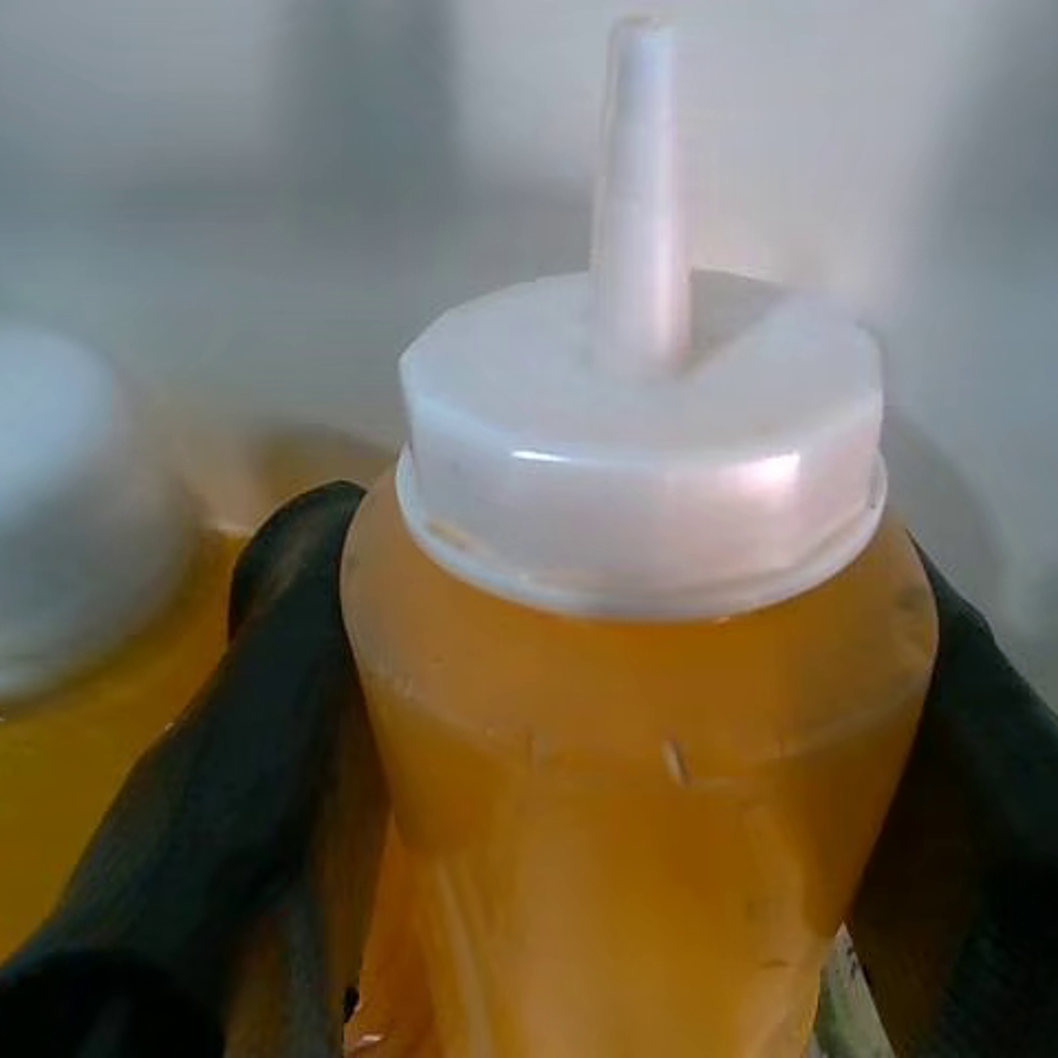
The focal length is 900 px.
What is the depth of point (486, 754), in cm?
5.9
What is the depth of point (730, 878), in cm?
6.2
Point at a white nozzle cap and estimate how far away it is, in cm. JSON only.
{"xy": [558, 479], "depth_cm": 5.5}
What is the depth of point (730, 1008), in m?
0.072
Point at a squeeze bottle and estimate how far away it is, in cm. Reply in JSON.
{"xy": [640, 618], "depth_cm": 5.8}
